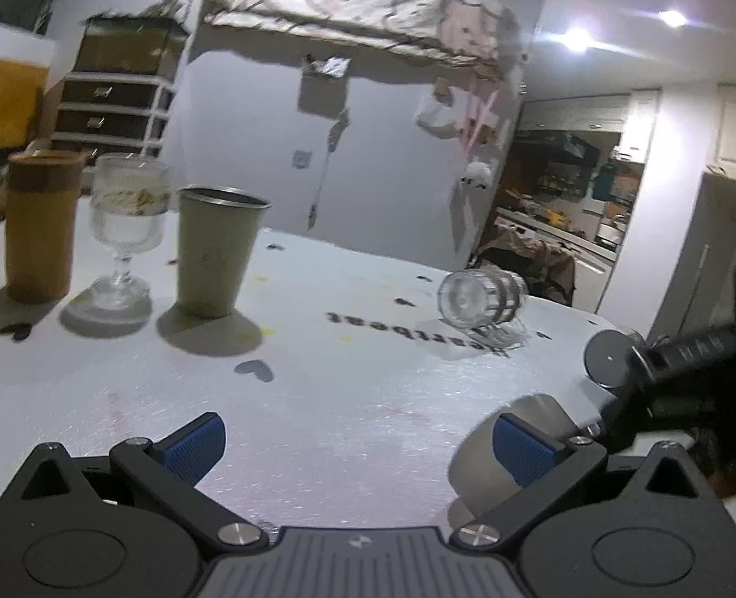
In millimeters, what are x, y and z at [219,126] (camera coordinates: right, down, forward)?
(-471, -561, 1165)

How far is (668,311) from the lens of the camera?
159.2 cm

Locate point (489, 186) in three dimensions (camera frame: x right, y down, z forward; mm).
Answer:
(428, -401, 1355)

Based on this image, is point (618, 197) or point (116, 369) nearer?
point (116, 369)

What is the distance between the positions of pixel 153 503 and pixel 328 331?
318 mm

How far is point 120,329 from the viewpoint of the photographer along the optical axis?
0.27 m

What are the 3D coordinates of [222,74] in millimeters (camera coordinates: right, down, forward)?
(-458, -725, 1101)

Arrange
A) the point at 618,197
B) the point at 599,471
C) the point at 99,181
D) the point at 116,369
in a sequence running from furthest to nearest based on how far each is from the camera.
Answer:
the point at 618,197 > the point at 99,181 > the point at 116,369 > the point at 599,471

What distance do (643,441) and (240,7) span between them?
1.42m

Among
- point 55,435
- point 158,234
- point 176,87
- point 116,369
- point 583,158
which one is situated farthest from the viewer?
point 583,158

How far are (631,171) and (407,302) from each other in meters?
2.43

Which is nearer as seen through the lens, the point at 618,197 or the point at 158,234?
the point at 158,234

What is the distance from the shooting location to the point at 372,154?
1274 mm

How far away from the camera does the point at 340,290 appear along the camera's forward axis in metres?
0.52

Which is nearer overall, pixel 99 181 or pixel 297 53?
pixel 99 181

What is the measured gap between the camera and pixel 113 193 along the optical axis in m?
0.27

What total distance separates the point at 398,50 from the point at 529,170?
272.2cm

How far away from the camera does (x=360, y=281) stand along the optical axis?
57.5 centimetres

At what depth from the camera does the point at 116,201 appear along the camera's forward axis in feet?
0.89

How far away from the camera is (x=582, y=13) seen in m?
1.40

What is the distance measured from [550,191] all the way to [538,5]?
2.44 m

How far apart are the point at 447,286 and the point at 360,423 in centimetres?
27.7

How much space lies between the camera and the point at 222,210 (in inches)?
11.76
